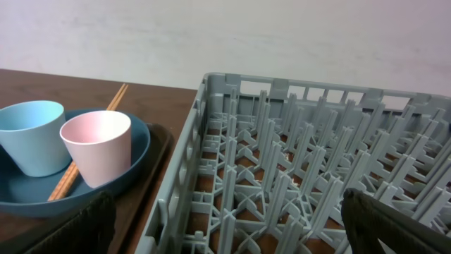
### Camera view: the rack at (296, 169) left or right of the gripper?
Right

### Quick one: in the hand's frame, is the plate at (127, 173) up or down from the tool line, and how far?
Down 9.6 cm

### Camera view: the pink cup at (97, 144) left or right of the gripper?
Left

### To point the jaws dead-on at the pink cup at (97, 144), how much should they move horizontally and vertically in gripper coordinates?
Left 13.5 cm; down 4.8 cm

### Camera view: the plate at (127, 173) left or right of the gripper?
Left

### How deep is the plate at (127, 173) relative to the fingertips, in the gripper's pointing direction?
Approx. 15.5 cm

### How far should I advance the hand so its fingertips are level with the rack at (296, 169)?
Approx. 22.1 cm

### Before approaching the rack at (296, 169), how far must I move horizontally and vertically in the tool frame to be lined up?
Right 11.1 cm; down 13.6 cm

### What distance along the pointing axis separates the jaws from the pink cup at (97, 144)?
Approx. 14.0 cm

